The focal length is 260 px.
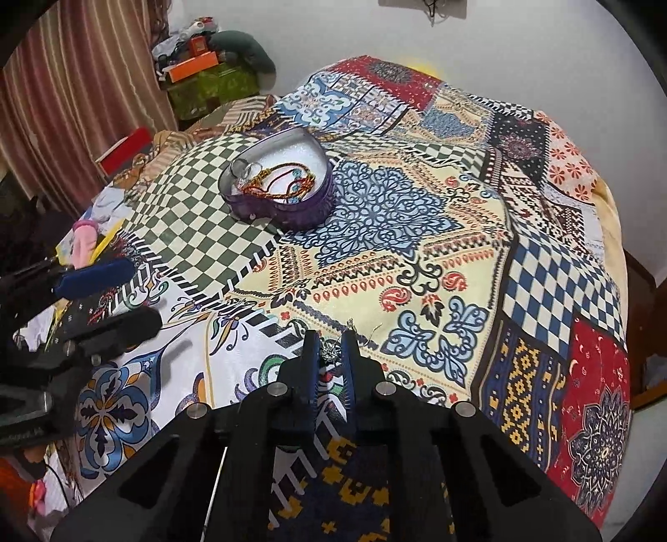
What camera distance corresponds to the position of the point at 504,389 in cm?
11.3

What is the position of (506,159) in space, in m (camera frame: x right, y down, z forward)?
(0.268, -0.170, 0.281)

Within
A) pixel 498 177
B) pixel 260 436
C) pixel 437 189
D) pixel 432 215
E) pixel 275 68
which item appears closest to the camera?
pixel 260 436

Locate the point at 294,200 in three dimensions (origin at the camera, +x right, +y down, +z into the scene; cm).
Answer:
(-2.2, -5.6, 18.4)

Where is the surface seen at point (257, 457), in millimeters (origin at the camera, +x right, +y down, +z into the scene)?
(-17, 45, 50)

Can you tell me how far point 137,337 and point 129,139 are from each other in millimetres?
1222

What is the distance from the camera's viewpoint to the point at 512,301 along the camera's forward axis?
0.14 metres

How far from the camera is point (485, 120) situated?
0.41 meters

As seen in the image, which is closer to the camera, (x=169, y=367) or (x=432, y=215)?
(x=169, y=367)

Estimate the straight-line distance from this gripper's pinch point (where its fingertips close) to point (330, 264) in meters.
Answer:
0.06

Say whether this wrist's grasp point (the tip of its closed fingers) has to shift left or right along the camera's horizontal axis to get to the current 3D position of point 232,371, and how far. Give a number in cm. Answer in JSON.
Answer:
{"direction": "left", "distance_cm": 4.7}

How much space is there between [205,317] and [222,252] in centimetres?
7.4

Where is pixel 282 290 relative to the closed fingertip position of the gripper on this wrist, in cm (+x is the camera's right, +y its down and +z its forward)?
(-2.6, -2.8, 2.0)

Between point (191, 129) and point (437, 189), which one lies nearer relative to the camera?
point (437, 189)

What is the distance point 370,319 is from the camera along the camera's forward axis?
12.8 centimetres

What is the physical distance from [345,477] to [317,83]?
0.56m

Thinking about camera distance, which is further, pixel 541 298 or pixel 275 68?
pixel 275 68

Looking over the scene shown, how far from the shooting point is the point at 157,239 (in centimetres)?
20.5

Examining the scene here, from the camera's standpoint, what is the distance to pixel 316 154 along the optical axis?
0.701 ft

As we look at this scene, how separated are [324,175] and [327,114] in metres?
0.30

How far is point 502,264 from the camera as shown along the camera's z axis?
145 millimetres

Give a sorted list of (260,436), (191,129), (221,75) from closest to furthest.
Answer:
1. (260,436)
2. (191,129)
3. (221,75)

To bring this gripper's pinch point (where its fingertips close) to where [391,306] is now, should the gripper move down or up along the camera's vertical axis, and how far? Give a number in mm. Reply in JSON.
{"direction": "up", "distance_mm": 20}

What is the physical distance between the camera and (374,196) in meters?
0.21

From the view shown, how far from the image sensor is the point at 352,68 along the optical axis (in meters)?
0.44

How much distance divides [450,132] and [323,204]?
39.5 centimetres

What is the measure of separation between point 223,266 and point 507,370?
0.21 m
